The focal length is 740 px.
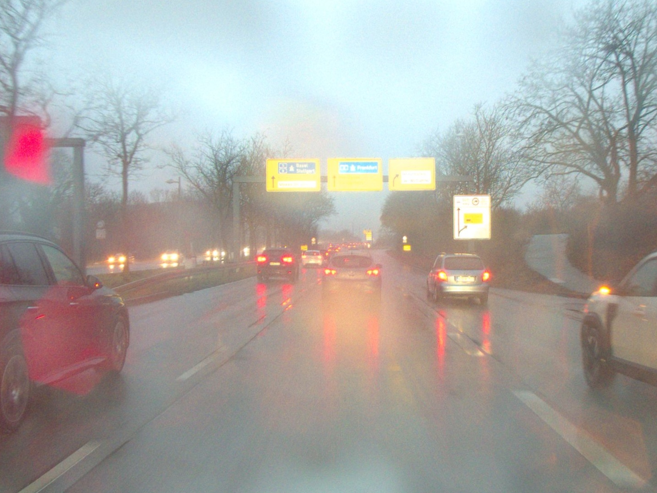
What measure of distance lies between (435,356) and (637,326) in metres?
40.4

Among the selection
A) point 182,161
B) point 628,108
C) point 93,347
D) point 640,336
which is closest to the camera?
point 640,336

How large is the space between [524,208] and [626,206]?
1382 centimetres

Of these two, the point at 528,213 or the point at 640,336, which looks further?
the point at 528,213

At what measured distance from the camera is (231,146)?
47.0m

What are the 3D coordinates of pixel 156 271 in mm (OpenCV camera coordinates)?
(-11142, 1542, 48361)

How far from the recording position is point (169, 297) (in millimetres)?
23773

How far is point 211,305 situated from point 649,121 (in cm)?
2804

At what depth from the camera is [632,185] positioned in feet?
106

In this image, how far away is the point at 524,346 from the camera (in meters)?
46.3

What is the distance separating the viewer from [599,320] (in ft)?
26.3

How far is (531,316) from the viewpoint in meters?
46.3

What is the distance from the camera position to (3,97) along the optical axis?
1973cm

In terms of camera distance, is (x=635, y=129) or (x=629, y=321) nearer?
(x=629, y=321)

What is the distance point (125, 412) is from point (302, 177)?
133 ft

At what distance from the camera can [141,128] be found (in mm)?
34963

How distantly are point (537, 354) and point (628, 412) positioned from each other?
1588 inches

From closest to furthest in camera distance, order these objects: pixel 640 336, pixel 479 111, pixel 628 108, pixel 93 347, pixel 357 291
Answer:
pixel 640 336 → pixel 93 347 → pixel 357 291 → pixel 628 108 → pixel 479 111

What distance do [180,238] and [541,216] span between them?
22.9 meters

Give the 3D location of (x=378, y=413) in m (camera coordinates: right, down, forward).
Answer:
(3.18, 10.14, 46.55)

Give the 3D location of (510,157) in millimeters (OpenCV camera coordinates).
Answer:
(11623, -5443, 46592)

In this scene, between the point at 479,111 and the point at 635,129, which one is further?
the point at 479,111

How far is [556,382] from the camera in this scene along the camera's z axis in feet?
29.4
